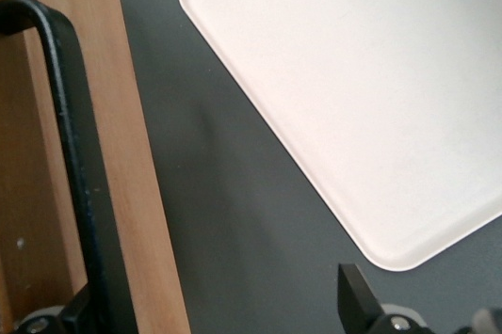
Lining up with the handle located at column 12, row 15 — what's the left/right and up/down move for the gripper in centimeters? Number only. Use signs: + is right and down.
[-8.1, -10.4]
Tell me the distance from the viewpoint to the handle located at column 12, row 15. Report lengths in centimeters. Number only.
13.7
